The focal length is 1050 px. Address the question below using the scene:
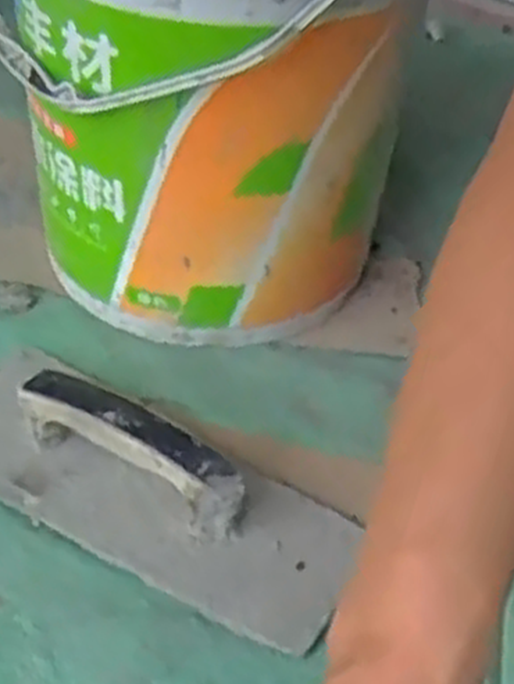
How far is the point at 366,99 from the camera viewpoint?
2.353 feet

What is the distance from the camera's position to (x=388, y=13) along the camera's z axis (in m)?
0.680

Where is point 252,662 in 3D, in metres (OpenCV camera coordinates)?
(-0.003, 0.185, 0.611)

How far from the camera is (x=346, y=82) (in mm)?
696

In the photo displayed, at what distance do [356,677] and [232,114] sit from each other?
1.343 ft

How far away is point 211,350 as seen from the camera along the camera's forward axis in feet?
2.682

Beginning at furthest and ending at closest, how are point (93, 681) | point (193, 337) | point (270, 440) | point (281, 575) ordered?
1. point (193, 337)
2. point (270, 440)
3. point (281, 575)
4. point (93, 681)

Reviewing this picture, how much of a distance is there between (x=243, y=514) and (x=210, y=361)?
6.46 inches

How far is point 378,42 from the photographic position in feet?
2.269

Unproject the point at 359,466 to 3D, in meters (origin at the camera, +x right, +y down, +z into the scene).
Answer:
(0.070, 0.085, 0.724)

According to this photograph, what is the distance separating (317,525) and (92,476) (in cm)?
15.0

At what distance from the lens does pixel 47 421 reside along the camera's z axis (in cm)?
69.1

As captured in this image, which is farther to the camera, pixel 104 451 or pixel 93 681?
pixel 104 451

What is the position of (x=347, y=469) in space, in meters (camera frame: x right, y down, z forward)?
(0.062, 0.087, 0.722)

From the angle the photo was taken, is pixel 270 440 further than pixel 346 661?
Yes

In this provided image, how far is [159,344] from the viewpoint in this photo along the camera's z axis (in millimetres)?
825

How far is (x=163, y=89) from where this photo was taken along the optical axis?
645 mm

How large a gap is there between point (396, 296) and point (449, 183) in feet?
0.592

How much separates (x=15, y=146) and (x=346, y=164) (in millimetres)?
384

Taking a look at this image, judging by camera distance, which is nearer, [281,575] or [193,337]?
[281,575]

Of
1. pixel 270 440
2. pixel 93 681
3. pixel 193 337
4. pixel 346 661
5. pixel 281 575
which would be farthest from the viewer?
pixel 193 337

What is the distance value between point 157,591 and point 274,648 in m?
0.078

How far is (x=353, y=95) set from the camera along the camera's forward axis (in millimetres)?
708
